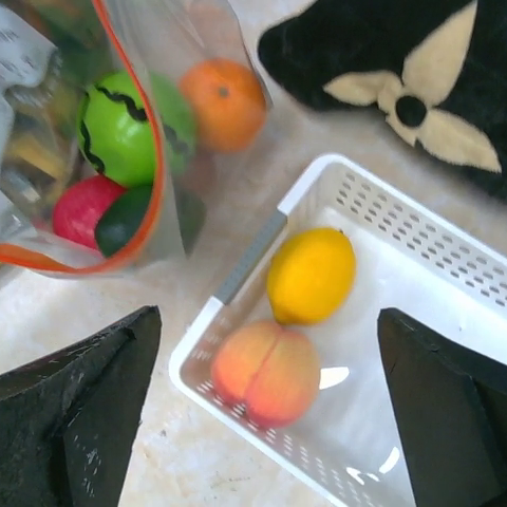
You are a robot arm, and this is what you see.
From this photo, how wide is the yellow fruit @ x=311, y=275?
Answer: around 7.0cm
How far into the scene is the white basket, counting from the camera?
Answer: around 33.9cm
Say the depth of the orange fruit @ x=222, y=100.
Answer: around 31.7cm
